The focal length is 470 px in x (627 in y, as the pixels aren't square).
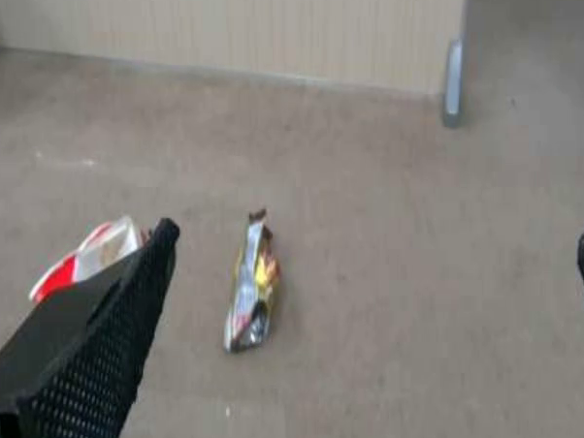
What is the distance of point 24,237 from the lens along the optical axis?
80.3 cm

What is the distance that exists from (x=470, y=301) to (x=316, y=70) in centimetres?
70.8

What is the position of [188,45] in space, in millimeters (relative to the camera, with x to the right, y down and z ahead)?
(-260, -333, 1283)

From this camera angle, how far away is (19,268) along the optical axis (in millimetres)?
752

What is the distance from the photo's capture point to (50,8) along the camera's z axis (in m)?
1.318

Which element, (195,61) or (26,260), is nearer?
(26,260)

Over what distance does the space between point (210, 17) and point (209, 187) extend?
480mm

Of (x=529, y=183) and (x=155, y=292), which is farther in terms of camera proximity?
(x=529, y=183)

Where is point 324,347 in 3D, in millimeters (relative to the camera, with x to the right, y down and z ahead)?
(44, 128, 622)

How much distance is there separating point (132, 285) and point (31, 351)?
0.021 metres

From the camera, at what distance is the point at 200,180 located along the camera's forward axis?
91.8 cm

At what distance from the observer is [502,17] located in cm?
172.0

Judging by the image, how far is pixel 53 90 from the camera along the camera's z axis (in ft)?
3.970

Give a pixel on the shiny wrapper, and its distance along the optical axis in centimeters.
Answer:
(254, 285), 67.7 centimeters

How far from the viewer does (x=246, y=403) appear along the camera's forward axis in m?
0.564

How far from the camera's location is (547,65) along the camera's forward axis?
1.384m

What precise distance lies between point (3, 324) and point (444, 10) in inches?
39.21

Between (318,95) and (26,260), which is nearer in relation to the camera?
(26,260)

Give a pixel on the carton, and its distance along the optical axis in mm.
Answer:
[85, 256], 674 mm
